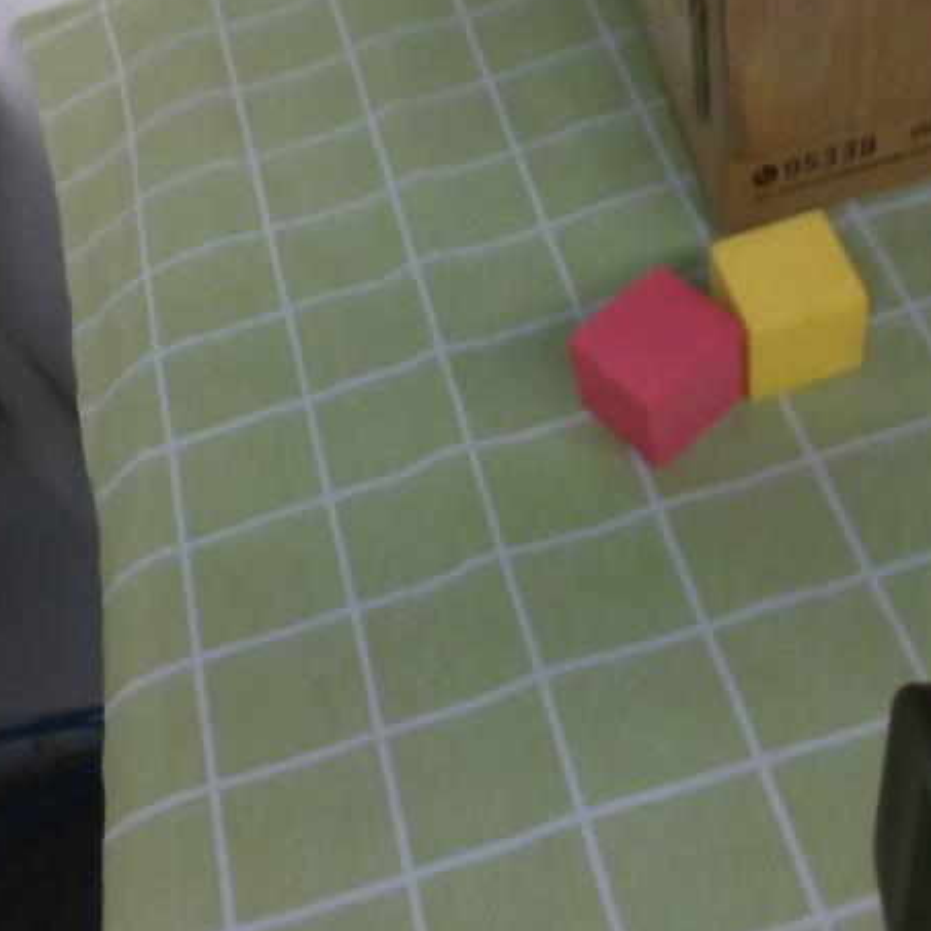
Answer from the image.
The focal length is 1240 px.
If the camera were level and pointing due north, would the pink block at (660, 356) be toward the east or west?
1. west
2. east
2. east
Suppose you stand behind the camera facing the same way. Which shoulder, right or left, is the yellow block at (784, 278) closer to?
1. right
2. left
1. right
